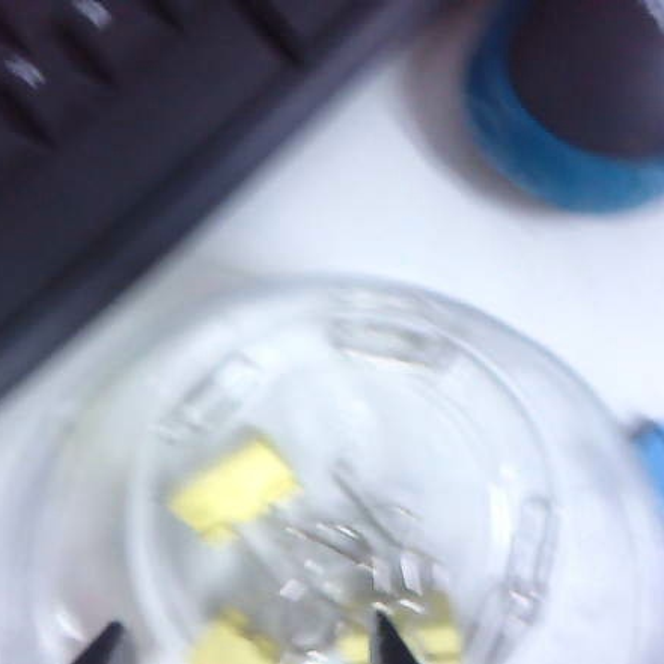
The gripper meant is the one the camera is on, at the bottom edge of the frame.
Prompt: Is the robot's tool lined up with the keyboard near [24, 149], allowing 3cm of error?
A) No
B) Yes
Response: A

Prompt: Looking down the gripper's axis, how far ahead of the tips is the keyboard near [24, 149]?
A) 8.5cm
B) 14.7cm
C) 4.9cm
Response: A

